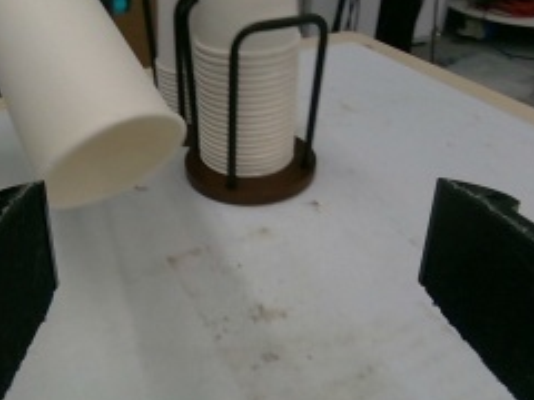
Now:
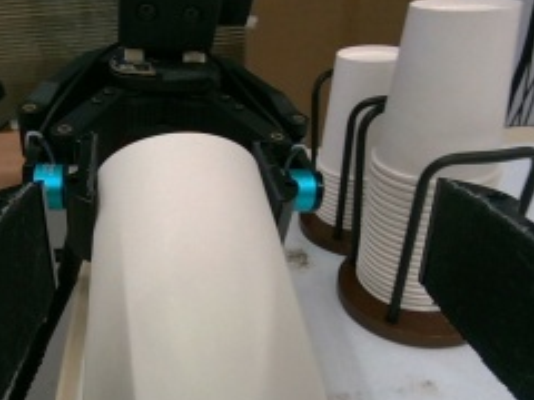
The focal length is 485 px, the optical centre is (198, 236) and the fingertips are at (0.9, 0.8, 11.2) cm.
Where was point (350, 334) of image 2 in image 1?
[198, 205]
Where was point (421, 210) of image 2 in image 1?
[236, 80]
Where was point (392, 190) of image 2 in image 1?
[212, 66]
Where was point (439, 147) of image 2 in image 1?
[242, 21]
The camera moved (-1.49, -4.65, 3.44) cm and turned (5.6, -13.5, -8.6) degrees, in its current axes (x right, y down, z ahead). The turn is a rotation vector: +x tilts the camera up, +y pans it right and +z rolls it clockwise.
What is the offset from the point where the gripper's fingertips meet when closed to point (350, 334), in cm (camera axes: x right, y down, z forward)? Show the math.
Same point in image 1: (198, 205)
Lens distortion: small
Without the rotation = (198, 205) rotated by (-5.6, 13.5, 8.6) degrees = (315, 261)
Parallax in y = 261 - 334 = -73 px
Pixels from centre = 261 - 236 = 25 px
Depth = (focal length × move down - pixels from centre × move ahead) / parallax = (485 × (-4.65) - 25 × 3.44) / (-73) = (-2255.25 - 86) / (-73) = -2341.25 / (-73) = 32.1 cm
Right of the camera = (x - centre x) × depth / focal length = (350 - 198) × 32.1 / 485 = 10.1 cm
Down from the camera = (y - centre y) × depth / focal length = (334 - 236) × 32.1 / 485 = 6.5 cm
Offset = (right, down, depth) - fingertips = (10.1, 6.5, 32.1) - (0.9, 0.8, 11.2) = (9.2, 5.7, 20.9) cm
Would the fingertips close on that exact spot? no
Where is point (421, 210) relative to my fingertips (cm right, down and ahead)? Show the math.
Same point in image 1: (236, 80)
Lens distortion: small
Without the rotation = (236, 80) rotated by (-5.6, 13.5, 8.6) degrees = (373, 140)
Parallax in y = 140 - 210 = -70 px
Pixels from centre = 140 - 236 = -96 px
Depth = (focal length × move down - pixels from centre × move ahead) / parallax = (485 × (-4.65) - (-96) × 3.44) / (-70) = (-2255.25 - (-330.24)) / (-70) = -1925.01 / (-70) = 27.5 cm
Right of the camera = (x - centre x) × depth / focal length = (421 - 198) × 27.5 / 485 = 12.6 cm
Down from the camera = (y - centre y) × depth / focal length = (210 - 236) × 27.5 / 485 = -1.5 cm
Offset = (right, down, depth) - fingertips = (12.6, -1.5, 27.5) - (0.9, 0.8, 11.2) = (11.7, -2.3, 16.3) cm
Would the fingertips close on that exact spot? no
